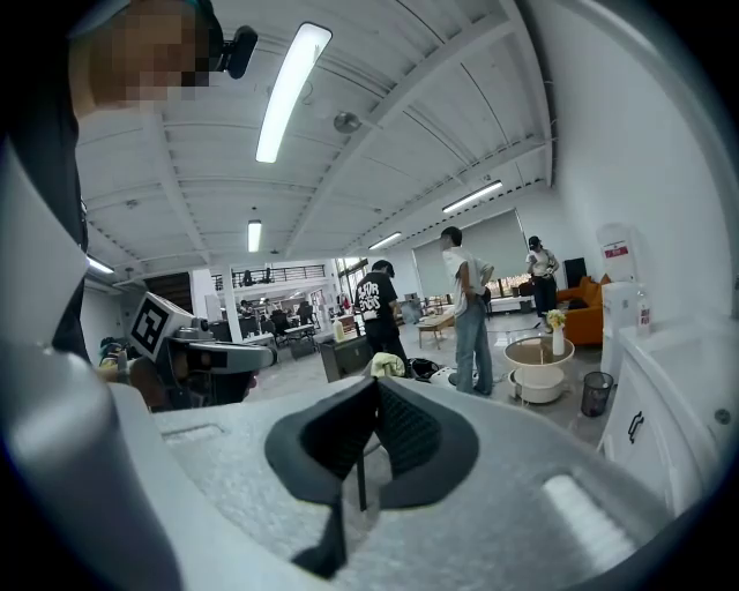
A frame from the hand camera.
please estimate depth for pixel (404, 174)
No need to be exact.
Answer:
From where the picture was taken, pixel (404, 174) is about 8 feet away.
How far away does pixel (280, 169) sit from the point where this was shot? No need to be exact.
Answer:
The distance from the camera to pixel (280, 169) comes out to 6 feet.
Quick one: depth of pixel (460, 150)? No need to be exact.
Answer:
The camera is separated from pixel (460, 150) by 6 feet.
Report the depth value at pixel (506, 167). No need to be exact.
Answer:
The distance between the lens and pixel (506, 167) is 8 feet.
